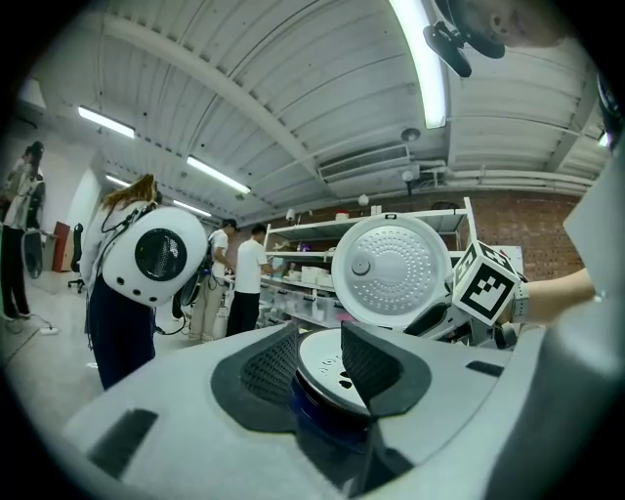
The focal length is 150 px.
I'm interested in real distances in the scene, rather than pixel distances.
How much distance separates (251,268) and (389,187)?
7.452 ft

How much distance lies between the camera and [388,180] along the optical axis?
6.090 feet

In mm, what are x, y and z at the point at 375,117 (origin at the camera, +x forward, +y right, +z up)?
(1269, 641, 1497)

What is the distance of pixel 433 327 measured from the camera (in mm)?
178

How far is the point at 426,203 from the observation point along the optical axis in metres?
1.838

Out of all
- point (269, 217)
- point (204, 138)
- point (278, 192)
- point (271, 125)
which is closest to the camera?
point (271, 125)

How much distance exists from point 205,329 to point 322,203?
2.802 metres

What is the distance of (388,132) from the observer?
1423 mm

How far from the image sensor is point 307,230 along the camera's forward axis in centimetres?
231.4

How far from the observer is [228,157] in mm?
2103

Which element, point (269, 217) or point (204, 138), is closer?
point (204, 138)

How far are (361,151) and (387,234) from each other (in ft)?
6.777

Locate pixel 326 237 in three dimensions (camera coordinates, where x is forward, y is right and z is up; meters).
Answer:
(2.586, 0.143, 0.218)

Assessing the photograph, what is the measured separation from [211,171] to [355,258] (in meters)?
2.703

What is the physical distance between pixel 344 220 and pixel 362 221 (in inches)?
59.02

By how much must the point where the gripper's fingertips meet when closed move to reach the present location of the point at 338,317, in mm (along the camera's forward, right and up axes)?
(1388, 205, -678)

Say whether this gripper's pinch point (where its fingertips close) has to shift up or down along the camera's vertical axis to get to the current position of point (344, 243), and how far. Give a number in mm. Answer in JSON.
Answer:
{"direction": "up", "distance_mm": 69}

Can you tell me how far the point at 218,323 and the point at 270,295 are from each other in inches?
34.51

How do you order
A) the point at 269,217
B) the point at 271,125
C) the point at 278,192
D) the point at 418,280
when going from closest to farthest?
the point at 418,280 < the point at 271,125 < the point at 278,192 < the point at 269,217

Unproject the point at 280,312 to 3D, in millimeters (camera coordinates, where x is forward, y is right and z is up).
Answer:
(1937, -529, -882)

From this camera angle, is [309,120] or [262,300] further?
[262,300]

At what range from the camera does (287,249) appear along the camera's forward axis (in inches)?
98.13

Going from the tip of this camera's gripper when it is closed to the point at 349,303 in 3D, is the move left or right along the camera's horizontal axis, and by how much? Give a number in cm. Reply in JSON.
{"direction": "right", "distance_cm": 6.0}

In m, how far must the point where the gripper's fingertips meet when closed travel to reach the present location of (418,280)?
0.273

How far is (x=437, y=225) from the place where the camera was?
1.442 meters

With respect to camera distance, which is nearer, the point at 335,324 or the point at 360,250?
the point at 360,250

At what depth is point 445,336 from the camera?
161mm
